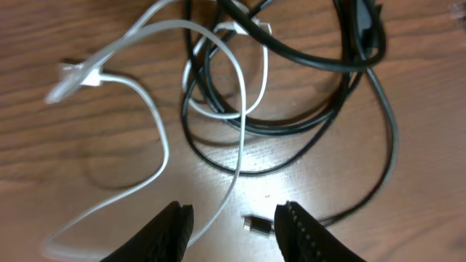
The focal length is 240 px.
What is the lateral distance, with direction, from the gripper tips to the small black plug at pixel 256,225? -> right: 22 millimetres
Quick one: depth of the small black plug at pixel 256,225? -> 231 millimetres
